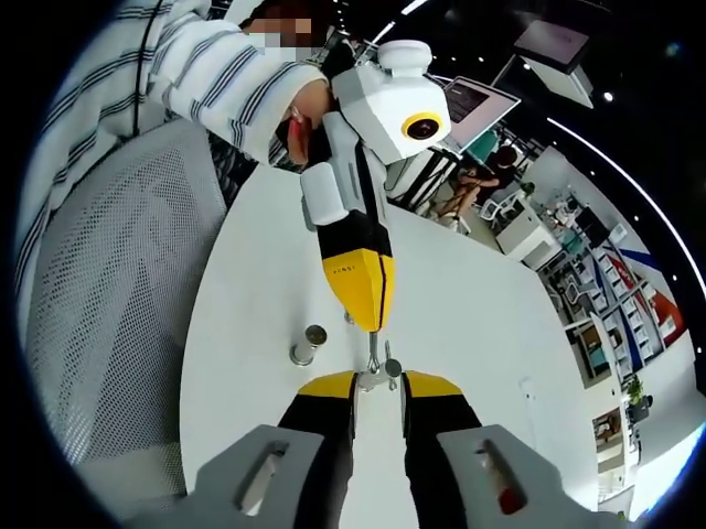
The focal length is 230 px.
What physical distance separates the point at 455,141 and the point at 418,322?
0.471 metres

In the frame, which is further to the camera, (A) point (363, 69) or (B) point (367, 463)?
(B) point (367, 463)

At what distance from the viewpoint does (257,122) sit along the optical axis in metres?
0.132

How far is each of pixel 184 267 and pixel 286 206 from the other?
19.8cm

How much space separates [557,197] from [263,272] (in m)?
5.981

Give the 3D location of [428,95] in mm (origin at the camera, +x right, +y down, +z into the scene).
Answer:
(37, -107, 110)

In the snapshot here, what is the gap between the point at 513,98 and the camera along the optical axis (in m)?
0.383

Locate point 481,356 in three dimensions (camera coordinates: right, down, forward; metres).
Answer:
(0.207, 0.159, 0.370)

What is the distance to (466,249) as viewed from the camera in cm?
59.8

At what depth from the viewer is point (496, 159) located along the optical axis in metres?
1.608

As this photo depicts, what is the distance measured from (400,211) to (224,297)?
43.2 centimetres

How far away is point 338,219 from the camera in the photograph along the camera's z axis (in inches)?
4.59

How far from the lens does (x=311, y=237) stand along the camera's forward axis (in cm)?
35.1

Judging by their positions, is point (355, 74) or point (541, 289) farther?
point (541, 289)

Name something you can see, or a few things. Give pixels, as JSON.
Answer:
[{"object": "mesh chair", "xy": [100, 287]}, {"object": "cotter pin", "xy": [373, 344]}]

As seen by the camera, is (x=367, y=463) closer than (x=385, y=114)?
No

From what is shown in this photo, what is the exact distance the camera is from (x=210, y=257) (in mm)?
245

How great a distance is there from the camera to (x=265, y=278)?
0.271 meters
